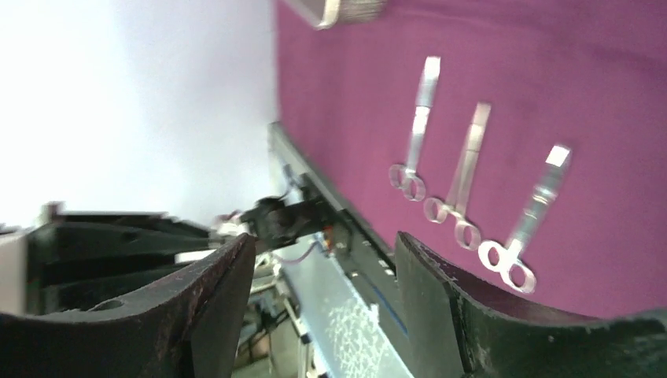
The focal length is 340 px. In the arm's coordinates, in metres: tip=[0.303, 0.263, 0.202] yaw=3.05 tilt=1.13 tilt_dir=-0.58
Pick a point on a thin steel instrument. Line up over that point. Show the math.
Thin steel instrument: at (545, 190)
Where the gripper would land: (568, 167)
Gap right in the image ≈ -0.011 m
Gap up in the image ≈ -0.022 m
Image right, in the arm's axes = (cos(yaw), sin(yaw)) = (cos(3.05), sin(3.05)) = (-0.996, 0.091)
Image up, in the arm's axes = (-sin(yaw), cos(yaw)) = (-0.091, -0.996)
Move = gap right · image right + gap up · image up = -0.011 · (-0.996, 0.091) + (-0.022) · (-0.091, -0.996) = (0.013, 0.021) m
New position = tip + move = (0.303, 0.263) + (0.013, 0.021) = (0.316, 0.284) m
Distance to move = √(0.013² + 0.021²) = 0.025 m
Lined up already (within 0.02 m)? 0.025 ≥ 0.02, so no
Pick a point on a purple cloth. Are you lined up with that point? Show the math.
Purple cloth: at (561, 59)
Where the gripper would land: (568, 167)
Gap right in the image ≈ -0.022 m
Gap up in the image ≈ 0.068 m
Image right, in the arm's axes = (cos(yaw), sin(yaw)) = (cos(3.05), sin(3.05)) = (-0.996, 0.091)
Image up, in the arm's axes = (-sin(yaw), cos(yaw)) = (-0.091, -0.996)
Move = gap right · image right + gap up · image up = -0.022 · (-0.996, 0.091) + 0.068 · (-0.091, -0.996) = (0.016, -0.070) m
New position = tip + move = (0.303, 0.263) + (0.016, -0.070) = (0.319, 0.193) m
Distance to move = √(0.016² + (-0.070)²) = 0.072 m
Lined up (within 0.02 m)? 0.072 ≥ 0.02, so no
